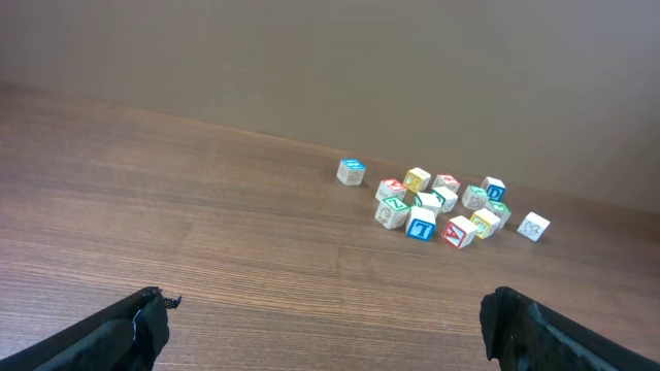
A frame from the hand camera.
The pale cube seen at x=352, y=170 lies to the gripper's right.
Measured along the approach axis, the fingertips are short of the pale cube seen at x=352, y=170 by 38.8 centimeters.
